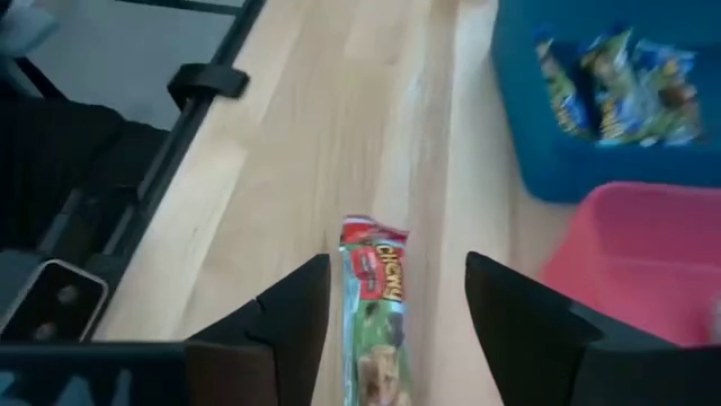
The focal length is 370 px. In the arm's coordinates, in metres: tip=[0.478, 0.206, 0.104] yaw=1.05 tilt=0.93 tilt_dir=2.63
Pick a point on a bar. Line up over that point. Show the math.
Bar: at (376, 321)
Where the gripper would land: (387, 333)
Error right in the picture ≈ -0.006 m
Error up in the picture ≈ 0.006 m
Picture right, in the arm's axes = (cos(yaw), sin(yaw)) = (cos(1.05), sin(1.05)) = (0.498, 0.867)
Picture up, in the arm's axes = (-sin(yaw), cos(yaw)) = (-0.867, 0.498)
Move = error right × picture right + error up × picture up = -0.006 × (0.498, 0.867) + 0.006 × (-0.867, 0.498) = (-0.008, -0.002) m
New position = tip + move = (0.478, 0.206) + (-0.008, -0.002) = (0.470, 0.204) m
Length of the move = √((-0.008)² + (-0.002)²) = 0.008 m
Lined up already (within 0.02 m)? 0.008 < 0.02, so yes
